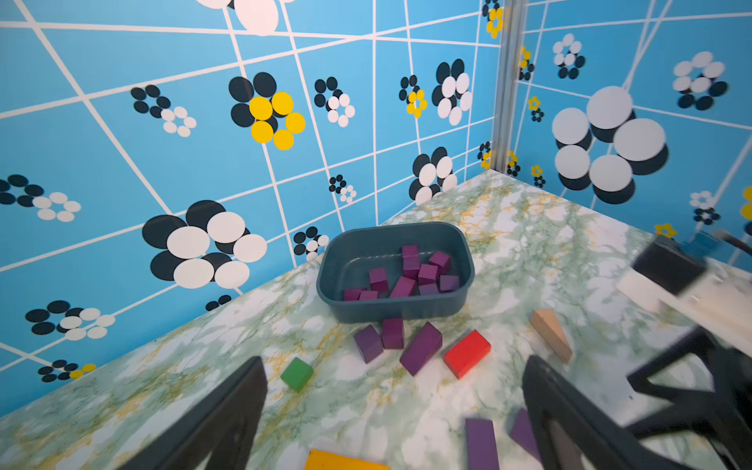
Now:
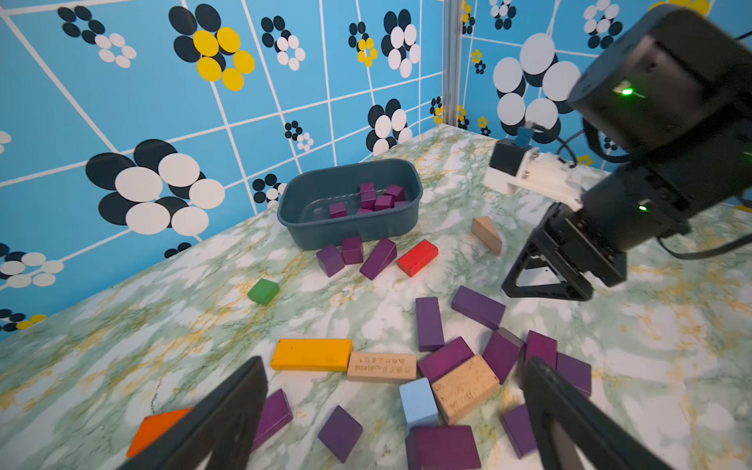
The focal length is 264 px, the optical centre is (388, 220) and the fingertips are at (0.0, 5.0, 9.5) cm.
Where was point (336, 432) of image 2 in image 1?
out of view
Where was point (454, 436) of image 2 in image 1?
out of view
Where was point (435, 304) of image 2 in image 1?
[490, 431]
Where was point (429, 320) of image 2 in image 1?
[482, 456]
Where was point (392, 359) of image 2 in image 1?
out of view
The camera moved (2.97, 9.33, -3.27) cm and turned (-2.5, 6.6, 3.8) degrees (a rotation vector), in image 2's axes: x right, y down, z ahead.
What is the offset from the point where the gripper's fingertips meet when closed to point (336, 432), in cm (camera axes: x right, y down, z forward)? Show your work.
In image 1: out of view, so can't triangulate
Depth by eye ≈ 24.9 cm
Right of the camera ≈ -4.9 cm
Down from the camera ≈ 18.8 cm
From the fingertips = (right, down, depth) − fingertips = (-4.9, 18.8, 24.9) − (0.0, 5.0, 9.5) = (-4.9, 13.8, 15.4) cm
Between the fingers? no
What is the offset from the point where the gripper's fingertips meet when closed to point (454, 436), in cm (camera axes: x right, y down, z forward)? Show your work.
In image 1: out of view, so can't triangulate
Depth by eye ≈ 23.9 cm
Right of the camera ≈ 6.0 cm
Down from the camera ≈ 18.4 cm
From the fingertips = (right, down, depth) − fingertips = (6.0, 18.4, 23.9) − (0.0, 5.0, 9.5) = (6.0, 13.4, 14.4) cm
Between the fingers? no
